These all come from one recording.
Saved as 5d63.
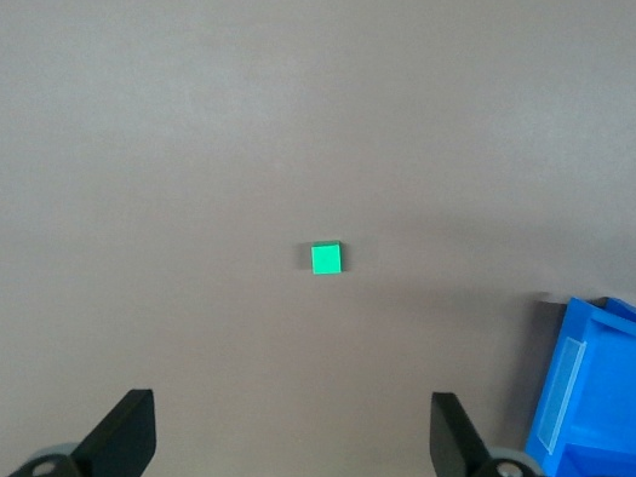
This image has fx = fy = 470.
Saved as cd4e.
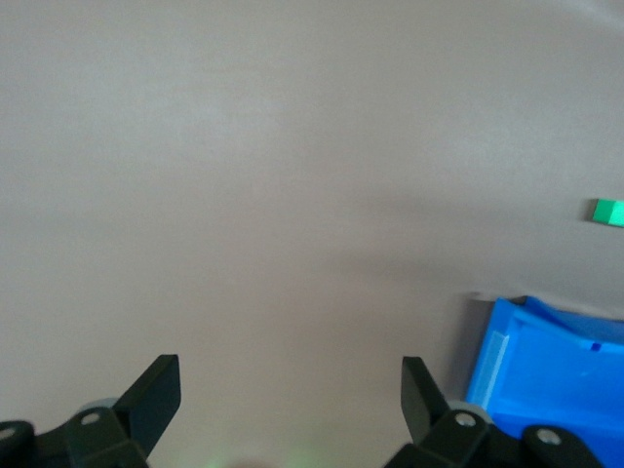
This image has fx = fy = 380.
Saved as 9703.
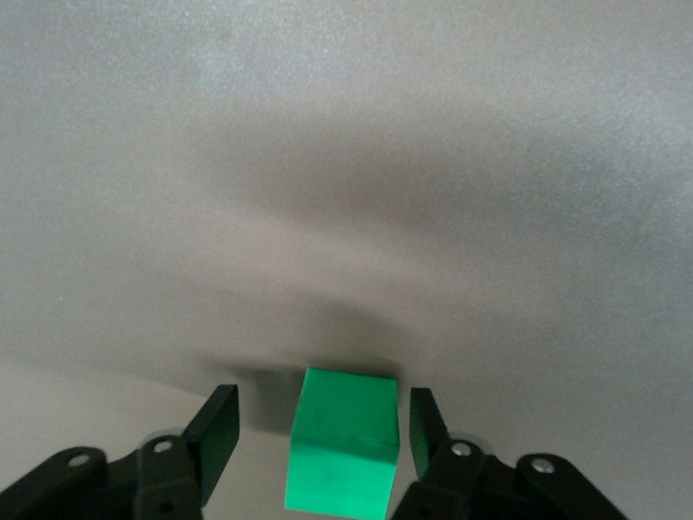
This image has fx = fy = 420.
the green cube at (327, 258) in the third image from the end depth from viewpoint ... 0.593 meters.
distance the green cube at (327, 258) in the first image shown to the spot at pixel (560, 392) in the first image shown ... 0.342 meters.
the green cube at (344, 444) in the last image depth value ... 0.127 meters.
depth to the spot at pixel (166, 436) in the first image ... 0.682 meters.
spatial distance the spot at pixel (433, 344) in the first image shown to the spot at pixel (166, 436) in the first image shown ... 0.408 meters.
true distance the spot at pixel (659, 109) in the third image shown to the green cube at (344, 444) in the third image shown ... 0.131 meters.
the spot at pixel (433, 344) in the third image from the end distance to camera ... 0.638 meters.
